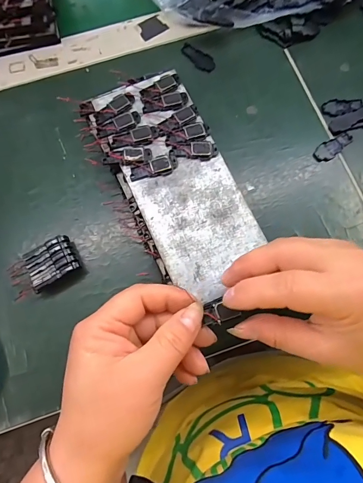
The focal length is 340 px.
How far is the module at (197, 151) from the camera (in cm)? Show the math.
Opposite edges: (170, 150), (217, 150)
Physical span ≈ 3.8 cm
Span in the image = 217 - 170 = 47 px
Depth = focal length × physical span / span in the image = 340 × 3.8 / 47 = 27.5 cm
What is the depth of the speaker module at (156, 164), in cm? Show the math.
Opposite edges: (130, 180), (176, 159)
Physical span ≈ 4.1 cm
Span in the image = √((176 - 130)² + (180 - 159)²) = 51 px
Depth = focal length × physical span / span in the image = 340 × 4.1 / 51 = 27.3 cm
